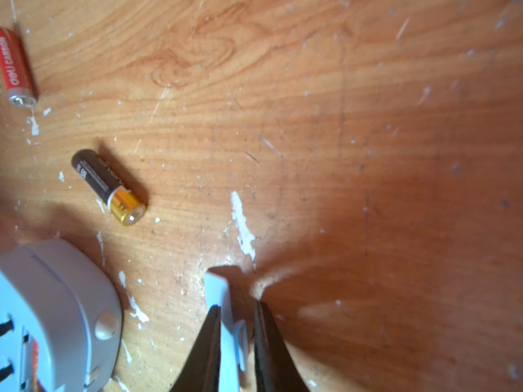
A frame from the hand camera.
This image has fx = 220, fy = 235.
Seen from the camera, which is farther off, the red battery at pixel (13, 64) or the blue cover at pixel (217, 291)?
Answer: the red battery
For the spot at pixel (16, 357) and the spot at pixel (405, 43), whose distance to the camera is larger?
Answer: the spot at pixel (16, 357)
how far past the spot at pixel (469, 175) is the spot at pixel (228, 278), depth-wise
Give it in meters. No need to be exact.
Answer: ~0.03 m
What's the z-distance of the spot at pixel (296, 153) from the camera? Give it in meters. No need to be exact.
Answer: ~0.08 m
When you look at this picture and think about how far things are from the camera, which would you say is nearer, the spot at pixel (64, 46) or the spot at pixel (494, 190)?
Answer: the spot at pixel (494, 190)
